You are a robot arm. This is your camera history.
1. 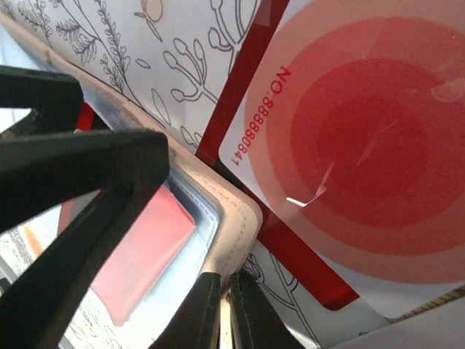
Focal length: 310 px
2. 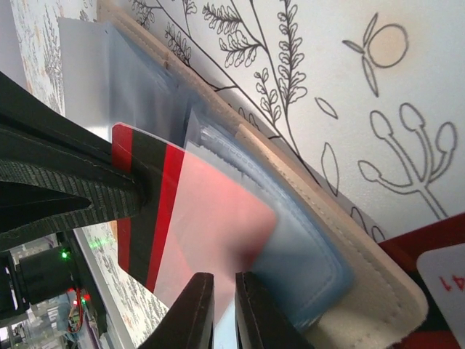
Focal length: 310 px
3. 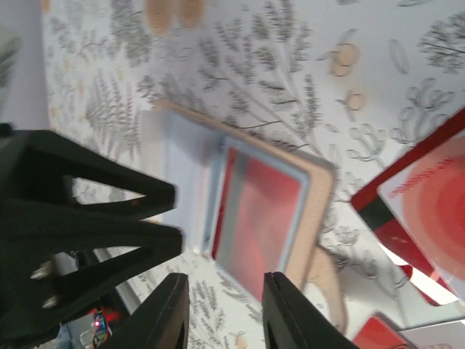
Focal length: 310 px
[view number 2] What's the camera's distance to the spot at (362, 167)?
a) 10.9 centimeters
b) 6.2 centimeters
b
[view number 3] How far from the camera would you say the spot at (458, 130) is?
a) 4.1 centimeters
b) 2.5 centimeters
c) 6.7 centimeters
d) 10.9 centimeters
d
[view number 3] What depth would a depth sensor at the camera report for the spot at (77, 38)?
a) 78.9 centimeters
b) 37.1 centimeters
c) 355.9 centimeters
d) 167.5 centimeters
b
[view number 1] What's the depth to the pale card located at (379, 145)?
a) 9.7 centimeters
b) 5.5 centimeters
b
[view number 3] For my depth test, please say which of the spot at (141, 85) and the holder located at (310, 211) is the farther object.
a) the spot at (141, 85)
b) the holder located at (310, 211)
a
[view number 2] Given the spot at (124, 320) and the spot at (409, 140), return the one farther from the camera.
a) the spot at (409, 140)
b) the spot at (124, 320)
b
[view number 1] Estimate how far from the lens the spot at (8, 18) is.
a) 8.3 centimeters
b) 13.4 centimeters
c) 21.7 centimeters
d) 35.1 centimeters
b
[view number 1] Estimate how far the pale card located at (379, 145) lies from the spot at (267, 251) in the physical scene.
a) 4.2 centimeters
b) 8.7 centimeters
a
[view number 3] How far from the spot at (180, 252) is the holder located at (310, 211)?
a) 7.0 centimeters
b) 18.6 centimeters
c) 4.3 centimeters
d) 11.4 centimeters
a
